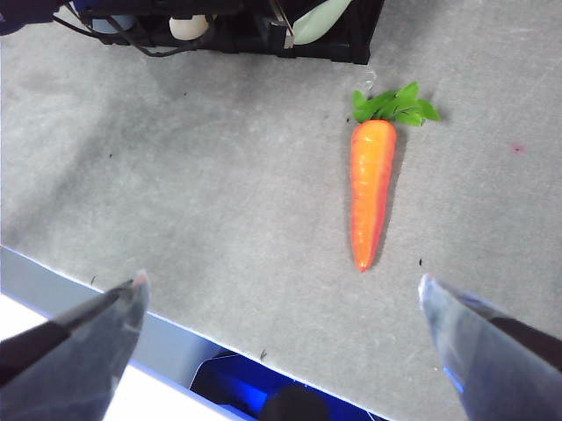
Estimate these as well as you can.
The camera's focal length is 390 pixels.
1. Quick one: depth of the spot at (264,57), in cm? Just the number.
48.2
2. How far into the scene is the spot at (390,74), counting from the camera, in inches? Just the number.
16.6
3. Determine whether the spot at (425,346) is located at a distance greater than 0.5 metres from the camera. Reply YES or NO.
NO
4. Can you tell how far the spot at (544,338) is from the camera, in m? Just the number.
0.093
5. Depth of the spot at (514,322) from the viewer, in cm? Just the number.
10.1
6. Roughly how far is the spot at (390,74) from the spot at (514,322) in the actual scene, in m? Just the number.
0.367
